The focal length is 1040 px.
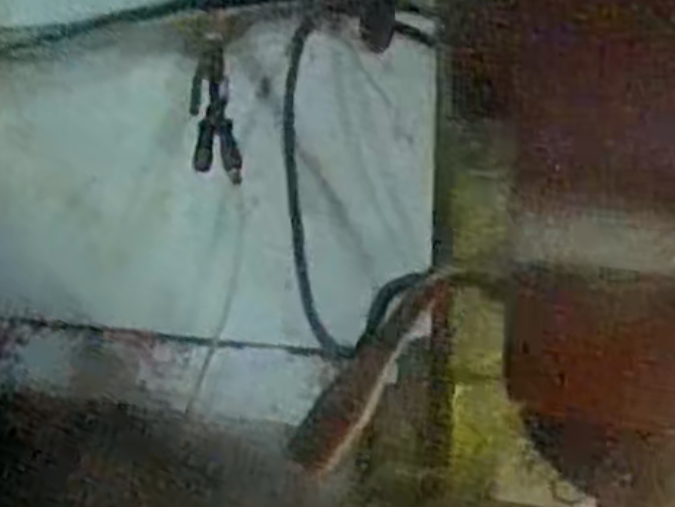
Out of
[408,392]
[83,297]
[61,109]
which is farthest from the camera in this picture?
[83,297]

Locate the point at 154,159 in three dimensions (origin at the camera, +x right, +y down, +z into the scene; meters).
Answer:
(-0.328, -0.169, 1.851)

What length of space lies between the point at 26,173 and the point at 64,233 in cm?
14.0

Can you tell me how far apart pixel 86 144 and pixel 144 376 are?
475 mm

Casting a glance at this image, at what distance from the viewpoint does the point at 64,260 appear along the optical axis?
78.08 inches

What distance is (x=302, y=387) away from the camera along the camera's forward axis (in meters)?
1.969

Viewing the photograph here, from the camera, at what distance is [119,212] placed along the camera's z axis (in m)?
1.919

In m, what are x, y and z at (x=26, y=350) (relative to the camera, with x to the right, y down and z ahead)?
(-0.639, 0.200, 2.113)

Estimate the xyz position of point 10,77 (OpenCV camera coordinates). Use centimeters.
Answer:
(-57.3, -30.8, 179.7)

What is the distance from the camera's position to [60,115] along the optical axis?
1.840 metres

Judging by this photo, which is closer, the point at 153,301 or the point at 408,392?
the point at 408,392

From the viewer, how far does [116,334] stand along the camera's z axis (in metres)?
2.024

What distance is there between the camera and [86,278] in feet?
6.537

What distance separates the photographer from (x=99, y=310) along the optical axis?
199.1cm

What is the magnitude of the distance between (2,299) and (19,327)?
0.067 m

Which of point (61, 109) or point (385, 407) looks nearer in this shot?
point (385, 407)

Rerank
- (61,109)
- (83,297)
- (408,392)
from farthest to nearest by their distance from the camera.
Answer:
(83,297), (61,109), (408,392)

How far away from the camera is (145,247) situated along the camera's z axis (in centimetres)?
194.6

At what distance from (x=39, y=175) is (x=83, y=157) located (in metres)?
0.091

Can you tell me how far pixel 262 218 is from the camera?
1.546m

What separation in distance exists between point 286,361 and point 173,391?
245 mm

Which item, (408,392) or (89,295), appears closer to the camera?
(408,392)

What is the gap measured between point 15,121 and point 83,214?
0.703 ft
